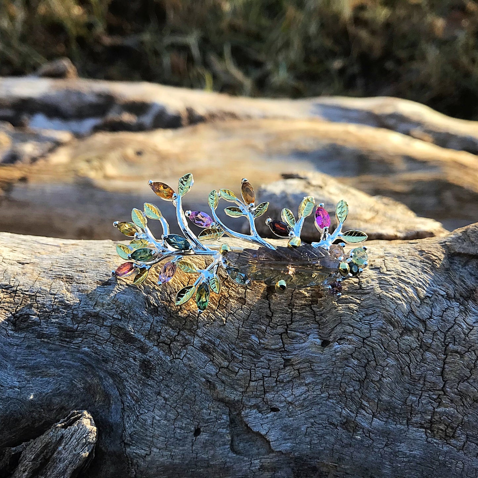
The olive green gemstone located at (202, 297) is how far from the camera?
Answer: Approximately 0.166 m.
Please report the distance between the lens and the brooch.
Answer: Approximately 0.176 m.
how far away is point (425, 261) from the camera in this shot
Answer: Approximately 0.169 m.
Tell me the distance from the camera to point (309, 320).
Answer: Approximately 0.166 m.
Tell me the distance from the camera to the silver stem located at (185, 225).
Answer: Approximately 0.177 m.
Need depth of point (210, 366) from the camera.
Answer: Approximately 0.162 m.
